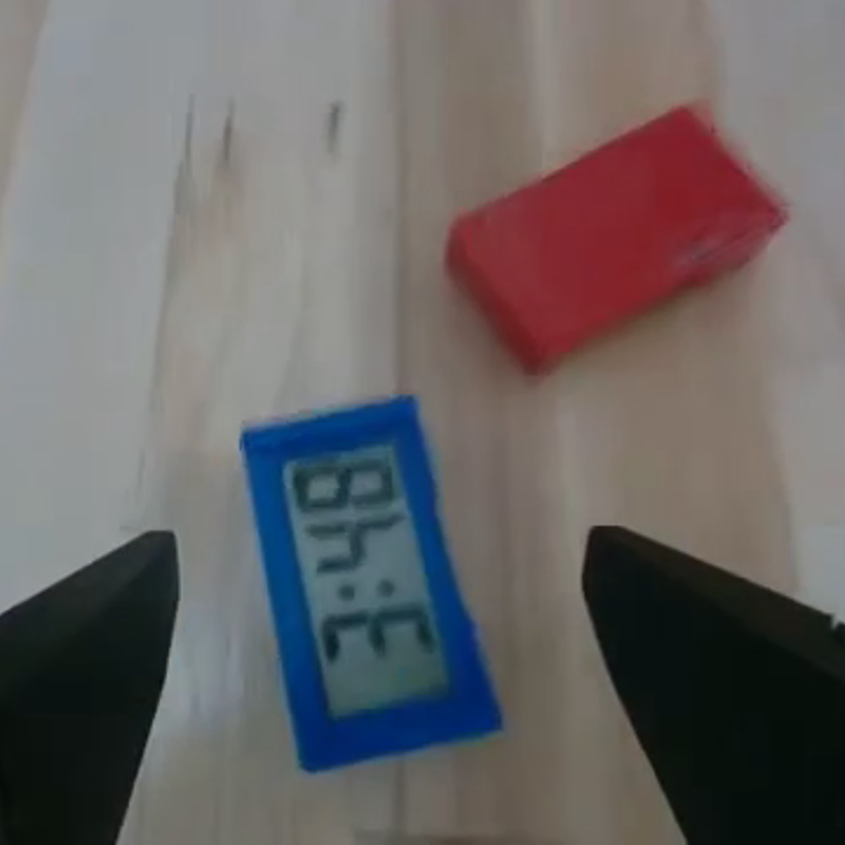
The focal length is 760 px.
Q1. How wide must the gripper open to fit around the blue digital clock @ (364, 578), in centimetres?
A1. Roughly 3.3 cm.

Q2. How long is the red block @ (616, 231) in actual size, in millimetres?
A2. I'd guess 64 mm.

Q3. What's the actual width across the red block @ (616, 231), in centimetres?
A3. It measures about 3.6 cm.

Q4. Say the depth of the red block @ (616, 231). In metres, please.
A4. The red block @ (616, 231) sits about 0.156 m away.

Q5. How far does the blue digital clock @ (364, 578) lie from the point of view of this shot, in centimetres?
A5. It's roughly 13.9 cm from the lens.

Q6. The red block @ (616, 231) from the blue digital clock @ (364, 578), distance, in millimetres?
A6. They're about 88 mm apart.

